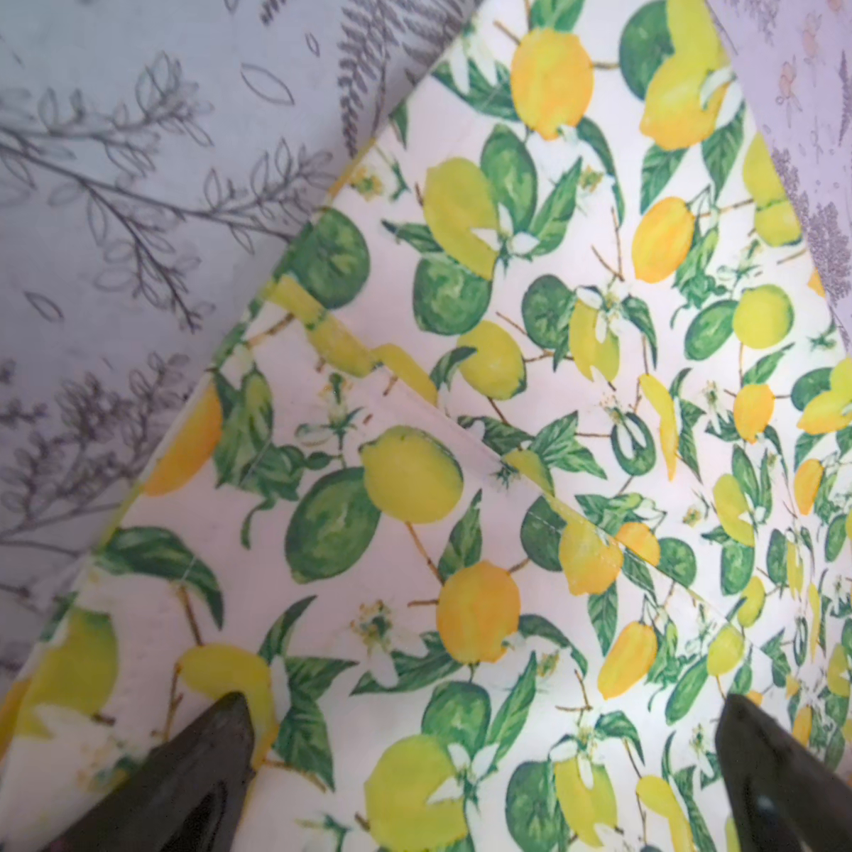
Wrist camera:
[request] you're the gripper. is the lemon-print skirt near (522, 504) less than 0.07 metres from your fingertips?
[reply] yes
